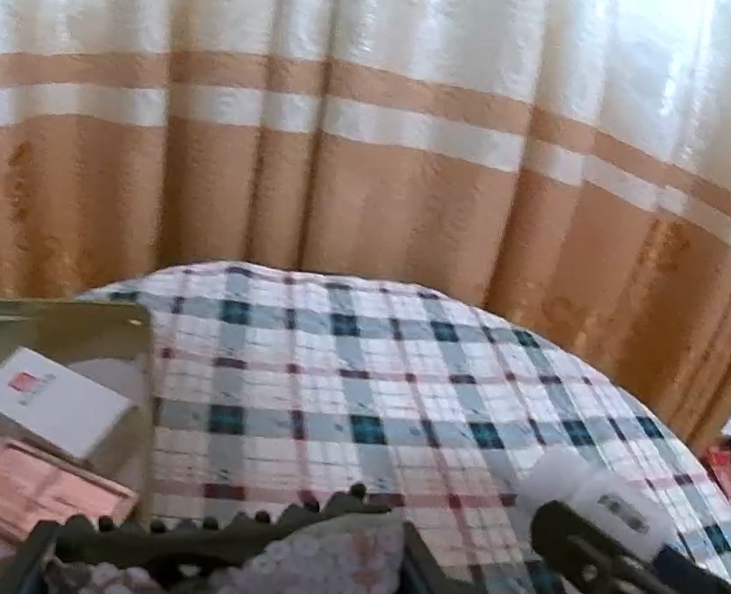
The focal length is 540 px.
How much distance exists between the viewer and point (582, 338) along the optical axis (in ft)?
2.274

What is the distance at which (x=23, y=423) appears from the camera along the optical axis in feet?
0.626

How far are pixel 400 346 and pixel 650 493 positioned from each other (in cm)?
21.2

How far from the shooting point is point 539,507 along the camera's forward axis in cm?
16.7

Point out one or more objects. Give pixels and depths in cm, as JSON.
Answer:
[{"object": "bottle", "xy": [592, 501], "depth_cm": 15.8}, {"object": "pink box", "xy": [41, 499], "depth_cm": 16.7}]

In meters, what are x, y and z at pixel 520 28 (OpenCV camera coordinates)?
(0.145, -0.231, 0.407)

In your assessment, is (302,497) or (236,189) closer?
(302,497)

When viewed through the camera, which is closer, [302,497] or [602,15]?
[302,497]

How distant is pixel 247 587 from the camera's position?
0.249ft

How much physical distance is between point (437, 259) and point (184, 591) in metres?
0.454

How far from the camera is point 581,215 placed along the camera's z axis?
2.029 ft

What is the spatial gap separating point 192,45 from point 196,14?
0.096 feet

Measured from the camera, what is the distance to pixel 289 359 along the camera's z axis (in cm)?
34.9

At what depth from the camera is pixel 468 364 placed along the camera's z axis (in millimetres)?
393

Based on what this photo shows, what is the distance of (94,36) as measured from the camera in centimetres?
40.8

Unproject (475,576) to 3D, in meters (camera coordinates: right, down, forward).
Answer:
(0.060, 0.130, 0.232)

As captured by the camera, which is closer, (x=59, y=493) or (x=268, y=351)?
(x=59, y=493)

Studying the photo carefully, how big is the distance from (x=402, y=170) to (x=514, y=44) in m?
0.159
